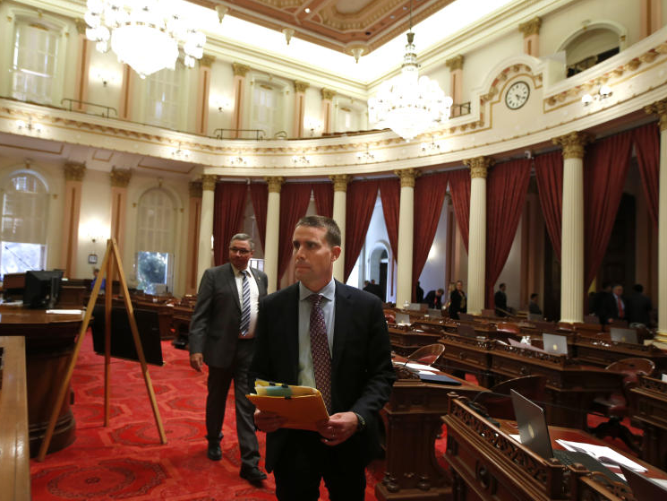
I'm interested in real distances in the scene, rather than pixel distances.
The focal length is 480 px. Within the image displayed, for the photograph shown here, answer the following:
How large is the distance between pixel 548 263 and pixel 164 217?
11584 millimetres

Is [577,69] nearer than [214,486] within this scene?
No

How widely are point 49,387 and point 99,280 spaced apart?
2.89 feet

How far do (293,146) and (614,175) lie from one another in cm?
782

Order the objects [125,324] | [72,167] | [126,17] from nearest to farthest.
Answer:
[125,324], [126,17], [72,167]

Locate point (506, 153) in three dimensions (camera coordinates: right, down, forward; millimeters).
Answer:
(3666, -2067, 10575)

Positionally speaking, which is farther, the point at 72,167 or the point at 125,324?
the point at 72,167

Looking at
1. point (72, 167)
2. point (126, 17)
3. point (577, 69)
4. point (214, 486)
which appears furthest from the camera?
point (72, 167)

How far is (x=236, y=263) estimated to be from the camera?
3.33 meters

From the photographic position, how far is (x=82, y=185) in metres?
13.8

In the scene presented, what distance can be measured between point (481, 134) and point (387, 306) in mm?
4346

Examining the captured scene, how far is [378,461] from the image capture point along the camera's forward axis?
3.59 metres

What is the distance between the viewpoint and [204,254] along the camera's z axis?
46.3 ft

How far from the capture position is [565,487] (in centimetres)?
142

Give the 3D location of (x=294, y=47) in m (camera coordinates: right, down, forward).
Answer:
(-1.32, -6.69, 15.89)

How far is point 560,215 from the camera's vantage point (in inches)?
388

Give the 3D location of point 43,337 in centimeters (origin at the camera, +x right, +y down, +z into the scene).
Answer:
(-199, 60, 320)

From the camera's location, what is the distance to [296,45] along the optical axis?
623 inches

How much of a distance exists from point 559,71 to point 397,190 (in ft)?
15.1

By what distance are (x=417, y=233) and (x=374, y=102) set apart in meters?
4.21

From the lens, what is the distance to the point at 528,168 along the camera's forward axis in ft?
34.3

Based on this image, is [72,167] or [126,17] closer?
[126,17]

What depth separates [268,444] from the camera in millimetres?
1819
